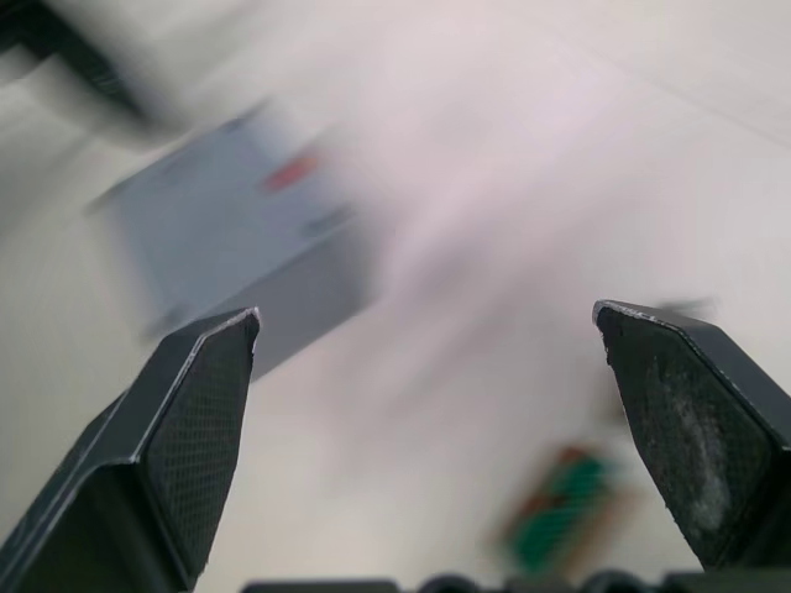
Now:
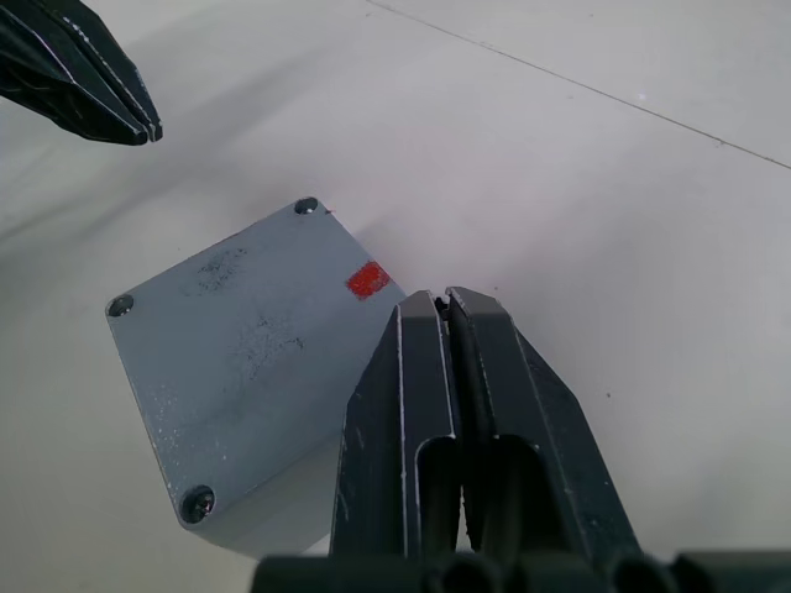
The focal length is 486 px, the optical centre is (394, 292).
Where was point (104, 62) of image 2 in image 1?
moved
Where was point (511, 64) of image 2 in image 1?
out of view
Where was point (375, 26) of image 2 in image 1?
out of view
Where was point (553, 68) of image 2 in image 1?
out of view
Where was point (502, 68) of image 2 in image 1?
out of view
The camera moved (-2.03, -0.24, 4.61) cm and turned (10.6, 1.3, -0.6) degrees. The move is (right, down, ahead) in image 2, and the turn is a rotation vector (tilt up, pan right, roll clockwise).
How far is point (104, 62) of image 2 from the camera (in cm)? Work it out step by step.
Same point in image 1: it moved, so can't triangulate
Depth by eye ≈ 13.3 cm
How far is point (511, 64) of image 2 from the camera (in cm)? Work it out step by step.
Same point in image 1: out of view, so can't triangulate
Depth by eye ≈ 28.5 cm
